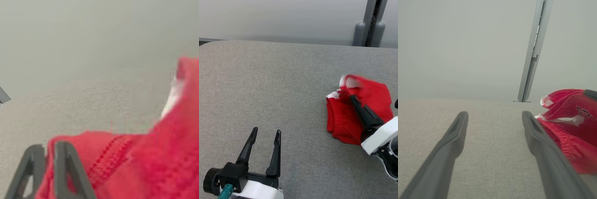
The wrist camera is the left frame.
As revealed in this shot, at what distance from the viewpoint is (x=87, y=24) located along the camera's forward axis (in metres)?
0.745

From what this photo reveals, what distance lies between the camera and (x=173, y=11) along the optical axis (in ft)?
2.122

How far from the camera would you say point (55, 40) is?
81.2 centimetres

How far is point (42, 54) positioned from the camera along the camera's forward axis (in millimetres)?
863

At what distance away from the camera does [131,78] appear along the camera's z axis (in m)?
0.450

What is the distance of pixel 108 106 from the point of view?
1.362 feet

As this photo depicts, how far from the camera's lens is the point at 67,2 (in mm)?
721

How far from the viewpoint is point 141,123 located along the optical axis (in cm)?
34.8

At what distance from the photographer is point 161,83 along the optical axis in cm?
40.5
